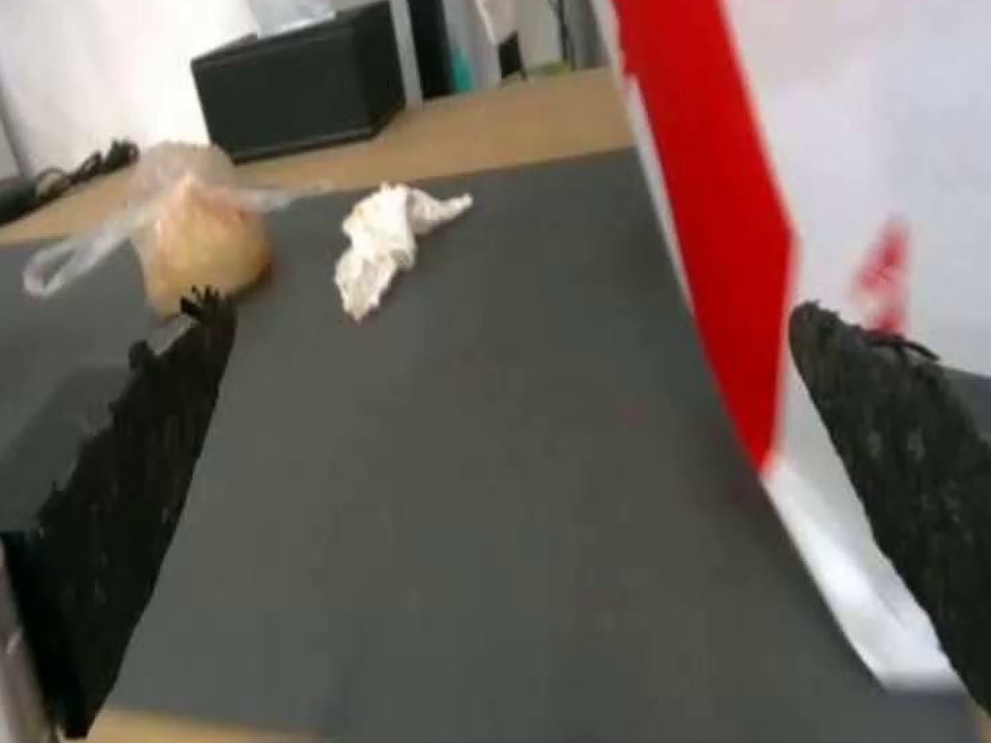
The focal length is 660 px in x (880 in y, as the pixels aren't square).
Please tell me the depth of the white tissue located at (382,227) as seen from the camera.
Around 42.9 centimetres.

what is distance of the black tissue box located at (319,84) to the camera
About 71.9 centimetres from the camera.

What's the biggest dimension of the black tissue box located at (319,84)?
I'd put the black tissue box located at (319,84) at 22.9 centimetres.

